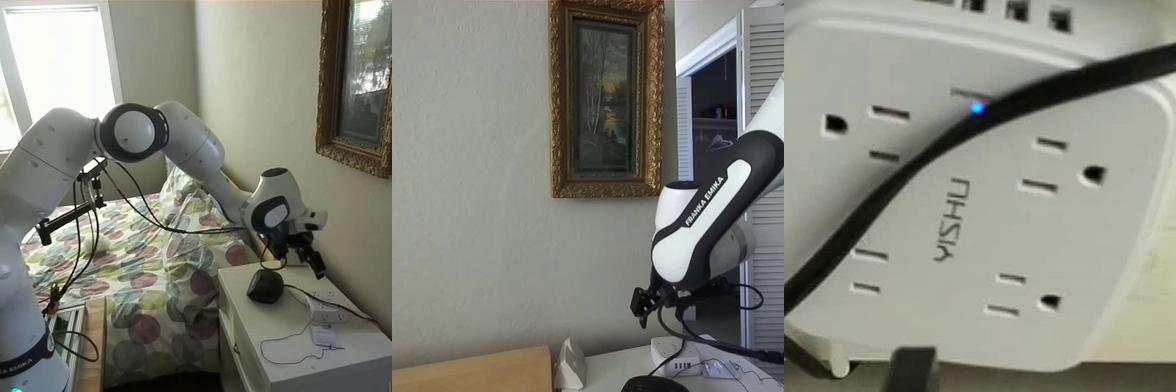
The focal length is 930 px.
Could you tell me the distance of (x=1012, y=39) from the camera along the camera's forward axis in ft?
0.765

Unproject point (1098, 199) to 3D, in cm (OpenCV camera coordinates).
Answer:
(3.5, 0.1, 27.2)

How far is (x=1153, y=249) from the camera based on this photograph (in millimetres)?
292

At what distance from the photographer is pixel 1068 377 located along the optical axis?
14.57 inches

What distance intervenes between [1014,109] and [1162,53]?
0.130 feet

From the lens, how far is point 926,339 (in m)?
0.324

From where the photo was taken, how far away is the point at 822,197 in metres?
0.274

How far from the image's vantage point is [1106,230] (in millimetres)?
281

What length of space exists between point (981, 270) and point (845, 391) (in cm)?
10.2

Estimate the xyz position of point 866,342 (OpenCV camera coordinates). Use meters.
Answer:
(-0.040, 0.052, 0.327)

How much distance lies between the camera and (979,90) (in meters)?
0.243

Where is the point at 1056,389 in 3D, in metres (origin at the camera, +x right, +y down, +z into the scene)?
(0.031, 0.077, 0.366)

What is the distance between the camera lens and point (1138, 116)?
0.812ft

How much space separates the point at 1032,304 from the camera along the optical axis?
0.306 metres
